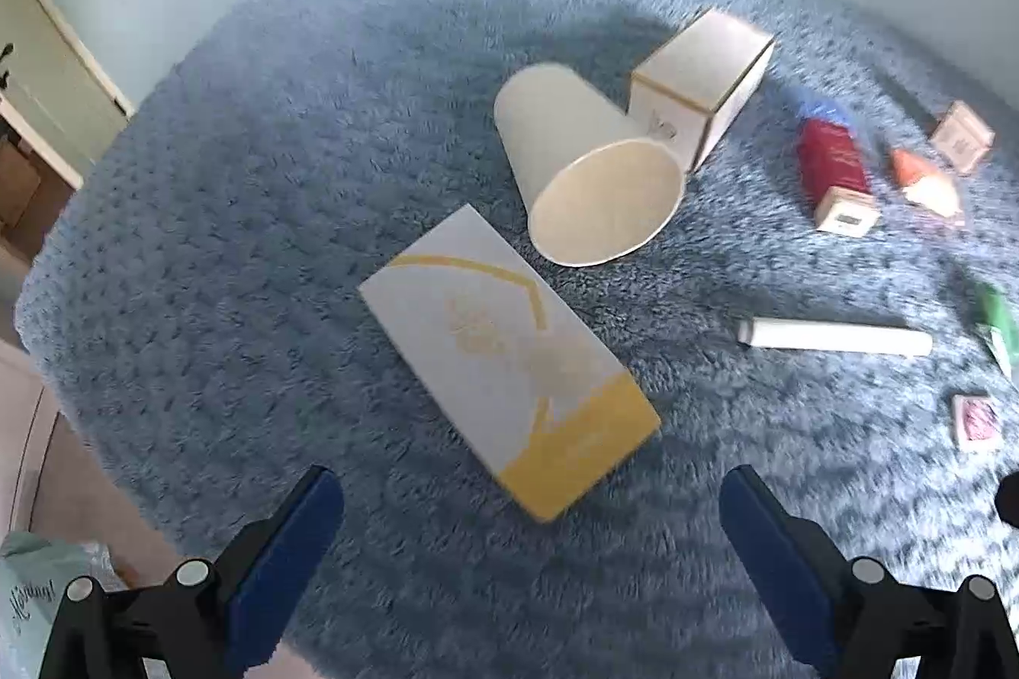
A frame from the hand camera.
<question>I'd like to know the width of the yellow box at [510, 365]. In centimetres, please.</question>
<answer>That'd be about 5.8 centimetres.</answer>
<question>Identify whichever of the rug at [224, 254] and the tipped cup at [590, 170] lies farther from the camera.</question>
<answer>The rug is further.</answer>
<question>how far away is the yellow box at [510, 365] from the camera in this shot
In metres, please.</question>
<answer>0.162 metres from the camera.</answer>
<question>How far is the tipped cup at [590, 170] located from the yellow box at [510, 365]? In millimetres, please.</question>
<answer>Just about 78 millimetres.</answer>
